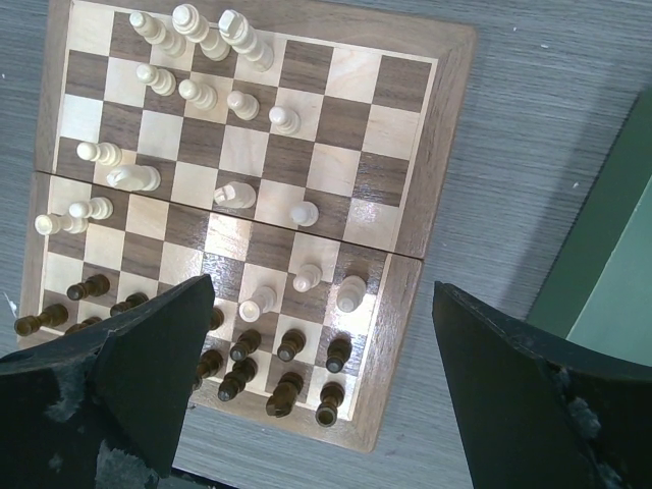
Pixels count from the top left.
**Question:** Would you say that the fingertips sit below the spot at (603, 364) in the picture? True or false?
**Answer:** False

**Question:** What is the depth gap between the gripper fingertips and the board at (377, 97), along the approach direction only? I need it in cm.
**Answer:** 14.5

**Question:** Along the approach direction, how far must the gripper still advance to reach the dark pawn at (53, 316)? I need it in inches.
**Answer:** 2.4

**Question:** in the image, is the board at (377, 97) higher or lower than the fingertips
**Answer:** Higher

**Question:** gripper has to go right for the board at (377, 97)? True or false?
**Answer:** True

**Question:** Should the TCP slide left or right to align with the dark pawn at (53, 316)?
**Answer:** left

